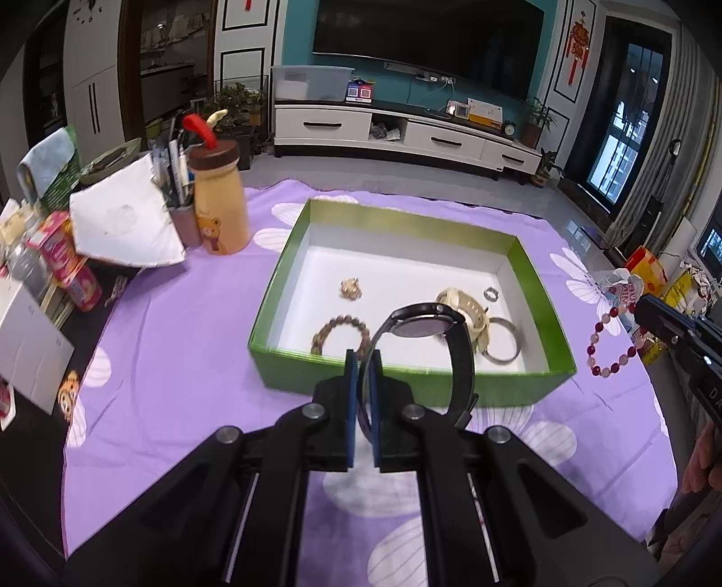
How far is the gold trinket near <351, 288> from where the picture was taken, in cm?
Close to 31 cm.
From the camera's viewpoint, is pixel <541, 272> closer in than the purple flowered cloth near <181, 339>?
nope
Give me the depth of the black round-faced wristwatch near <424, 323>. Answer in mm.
The black round-faced wristwatch near <424, 323> sits about 124 mm away.
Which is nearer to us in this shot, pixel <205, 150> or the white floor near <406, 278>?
Pixel <205, 150> is closer.
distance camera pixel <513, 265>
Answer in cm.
Depth: 33 cm.
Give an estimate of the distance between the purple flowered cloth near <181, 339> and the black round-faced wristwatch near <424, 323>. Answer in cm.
25 cm
